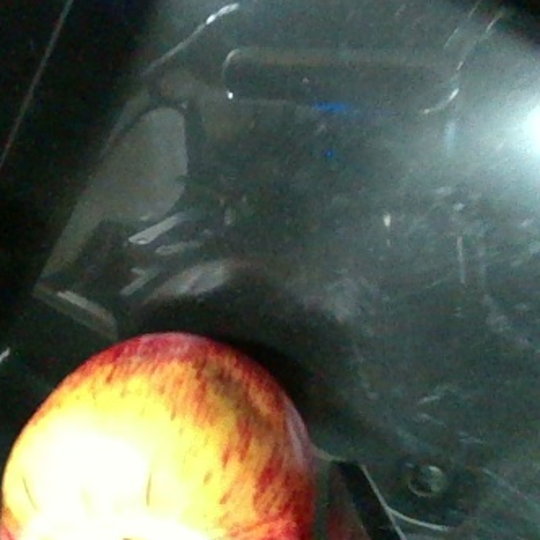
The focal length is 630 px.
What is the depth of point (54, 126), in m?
0.175
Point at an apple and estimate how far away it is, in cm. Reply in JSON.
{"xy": [158, 498], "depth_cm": 12.1}
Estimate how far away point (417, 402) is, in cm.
16.9
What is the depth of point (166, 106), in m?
0.166
